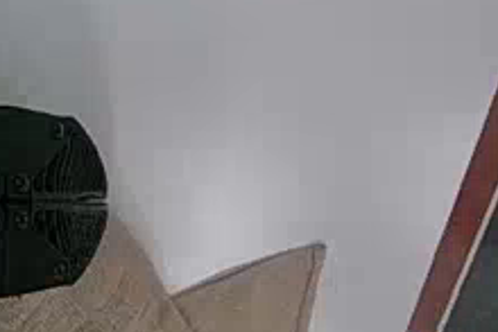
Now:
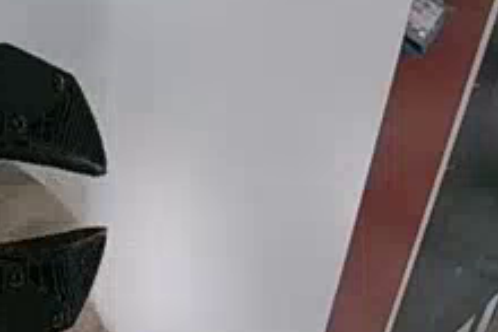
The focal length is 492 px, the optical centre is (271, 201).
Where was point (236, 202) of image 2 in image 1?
[349, 157]
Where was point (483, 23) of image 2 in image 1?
out of view
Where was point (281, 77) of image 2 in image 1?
[408, 25]
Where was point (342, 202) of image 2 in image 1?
[447, 169]
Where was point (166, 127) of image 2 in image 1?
[294, 68]
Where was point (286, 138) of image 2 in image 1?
[403, 93]
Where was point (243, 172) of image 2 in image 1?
[359, 126]
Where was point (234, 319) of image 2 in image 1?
[331, 283]
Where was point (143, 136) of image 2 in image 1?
[272, 76]
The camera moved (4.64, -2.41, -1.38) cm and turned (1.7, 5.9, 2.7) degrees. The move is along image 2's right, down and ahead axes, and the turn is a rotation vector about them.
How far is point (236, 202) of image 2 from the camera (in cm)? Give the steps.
In image 1: (349, 157)
Lens distortion: small
With the camera's turn undone = (349, 157) rotated by (-1.7, -5.9, -2.7) degrees = (296, 170)
Disparity in x = 296 - 236 = 60 px
Pixels from centre = 296 - 271 = 25 px
Depth = (focal length * move right - pixels from centre * move ahead) / disparity = (492 * 4.64 - 25 * (-1.38)) / 60 = (2282.88 - (-34.5)) / 60 = 2317.38 / 60 = 38.6 cm
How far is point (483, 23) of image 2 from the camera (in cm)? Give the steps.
In image 1: out of view, so can't triangulate
Depth ~ 260.7 cm
